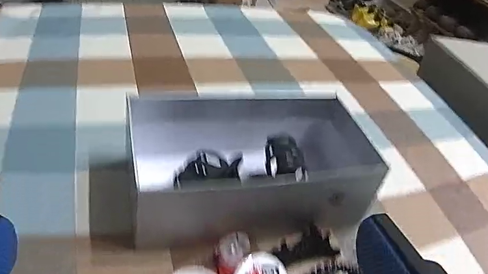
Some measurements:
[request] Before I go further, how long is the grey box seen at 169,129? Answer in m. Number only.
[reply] 0.199
